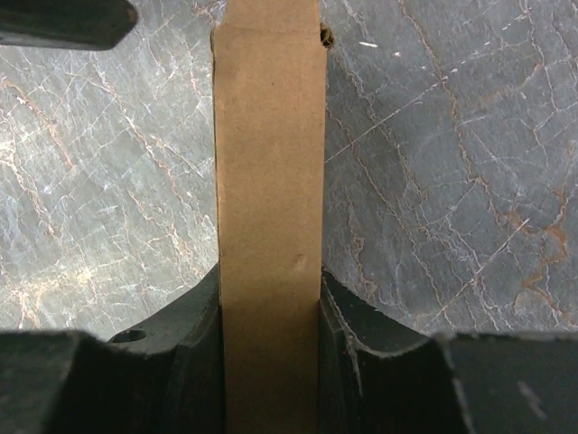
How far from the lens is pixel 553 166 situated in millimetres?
165

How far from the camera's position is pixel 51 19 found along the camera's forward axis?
0.219 feet

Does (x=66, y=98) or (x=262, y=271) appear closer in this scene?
(x=262, y=271)

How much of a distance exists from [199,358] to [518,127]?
160mm

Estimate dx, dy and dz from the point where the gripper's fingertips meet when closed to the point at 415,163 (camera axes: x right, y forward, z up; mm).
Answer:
(64, 28, 41)

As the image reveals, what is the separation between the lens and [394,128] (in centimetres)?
17.6

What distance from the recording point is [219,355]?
0.09m

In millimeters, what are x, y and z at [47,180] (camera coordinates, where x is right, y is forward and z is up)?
(-144, 226, 22)

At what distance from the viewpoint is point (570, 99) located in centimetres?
15.9

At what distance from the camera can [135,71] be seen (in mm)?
199

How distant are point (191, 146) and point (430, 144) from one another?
0.12 m

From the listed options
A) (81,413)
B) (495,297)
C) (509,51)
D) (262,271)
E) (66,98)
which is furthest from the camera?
(66,98)

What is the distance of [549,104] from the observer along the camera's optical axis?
0.16 metres

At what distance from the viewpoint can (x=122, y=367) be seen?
41 mm

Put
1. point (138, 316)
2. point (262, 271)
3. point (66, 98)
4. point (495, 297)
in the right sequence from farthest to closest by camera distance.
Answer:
point (138, 316) > point (66, 98) > point (495, 297) > point (262, 271)

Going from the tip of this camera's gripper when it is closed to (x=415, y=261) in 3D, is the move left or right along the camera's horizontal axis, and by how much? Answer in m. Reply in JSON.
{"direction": "right", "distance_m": 0.067}

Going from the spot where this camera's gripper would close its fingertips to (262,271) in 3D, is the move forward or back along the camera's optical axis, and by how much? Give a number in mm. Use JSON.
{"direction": "back", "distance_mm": 55}

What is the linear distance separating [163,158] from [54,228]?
3.54 inches

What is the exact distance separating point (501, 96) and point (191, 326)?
155mm

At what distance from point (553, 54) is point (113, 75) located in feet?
0.66

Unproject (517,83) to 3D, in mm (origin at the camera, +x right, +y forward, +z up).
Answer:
(93, 162, 54)

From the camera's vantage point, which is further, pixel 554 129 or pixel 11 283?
pixel 11 283

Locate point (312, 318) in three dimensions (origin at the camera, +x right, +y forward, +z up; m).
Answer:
(0.006, 0.098, -0.026)

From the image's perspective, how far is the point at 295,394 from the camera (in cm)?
10.3

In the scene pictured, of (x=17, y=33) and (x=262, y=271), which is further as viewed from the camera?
(x=262, y=271)

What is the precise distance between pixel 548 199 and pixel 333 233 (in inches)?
3.66

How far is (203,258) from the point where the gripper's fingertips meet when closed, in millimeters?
75
